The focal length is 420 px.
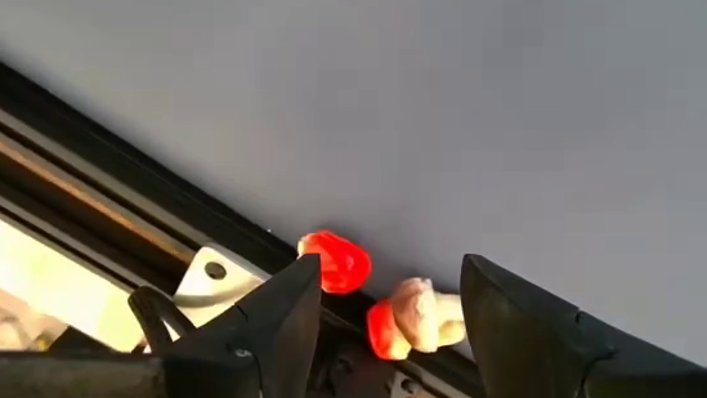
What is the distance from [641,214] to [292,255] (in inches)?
5.14

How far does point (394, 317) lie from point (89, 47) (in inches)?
6.01

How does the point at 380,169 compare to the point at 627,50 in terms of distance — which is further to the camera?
the point at 380,169

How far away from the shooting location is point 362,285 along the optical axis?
186mm

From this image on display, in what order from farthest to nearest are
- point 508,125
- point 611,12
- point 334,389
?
point 334,389 > point 508,125 > point 611,12

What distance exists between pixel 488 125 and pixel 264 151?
0.081 metres

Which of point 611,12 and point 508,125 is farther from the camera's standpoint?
point 508,125

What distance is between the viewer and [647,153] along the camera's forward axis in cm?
13.2

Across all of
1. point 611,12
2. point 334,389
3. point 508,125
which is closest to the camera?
point 611,12

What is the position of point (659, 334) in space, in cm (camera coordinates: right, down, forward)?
(12.4, 5.5, 17.1)

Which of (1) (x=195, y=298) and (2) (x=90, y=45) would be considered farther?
(1) (x=195, y=298)

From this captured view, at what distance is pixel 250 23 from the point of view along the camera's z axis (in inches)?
5.17

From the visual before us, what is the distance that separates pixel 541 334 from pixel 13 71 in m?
0.199

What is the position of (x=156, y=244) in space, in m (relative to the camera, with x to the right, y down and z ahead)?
(-0.082, 0.019, 0.169)

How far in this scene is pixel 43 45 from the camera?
14.9cm

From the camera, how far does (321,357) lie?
17.6cm

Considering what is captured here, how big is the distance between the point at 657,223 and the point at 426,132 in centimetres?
8.5

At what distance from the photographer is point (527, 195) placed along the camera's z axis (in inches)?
5.81

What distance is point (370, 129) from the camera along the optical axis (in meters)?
0.144

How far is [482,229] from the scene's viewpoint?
0.521ft

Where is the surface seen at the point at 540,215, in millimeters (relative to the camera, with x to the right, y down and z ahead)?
(67, 6, 151)

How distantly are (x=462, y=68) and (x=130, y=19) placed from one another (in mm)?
111

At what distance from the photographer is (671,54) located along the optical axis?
11.5cm
